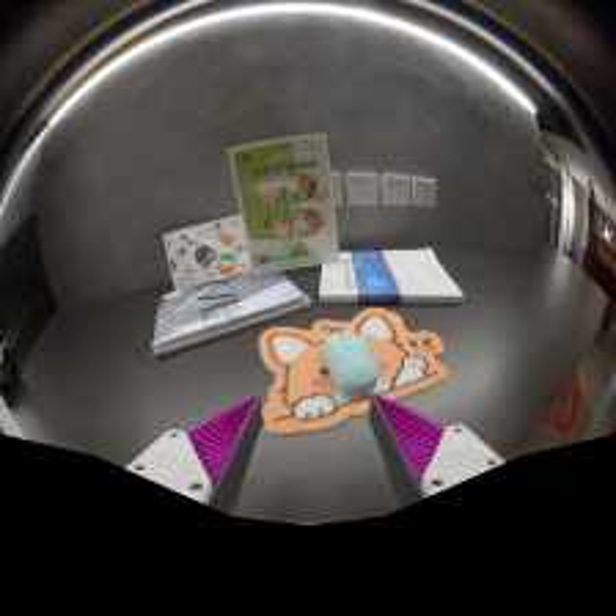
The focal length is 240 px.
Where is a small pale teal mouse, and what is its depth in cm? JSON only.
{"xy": [350, 364], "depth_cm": 27.5}
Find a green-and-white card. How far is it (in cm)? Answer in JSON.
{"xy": [284, 188], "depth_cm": 48.3}
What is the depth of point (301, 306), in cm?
44.3
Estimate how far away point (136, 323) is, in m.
0.446
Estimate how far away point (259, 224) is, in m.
0.519
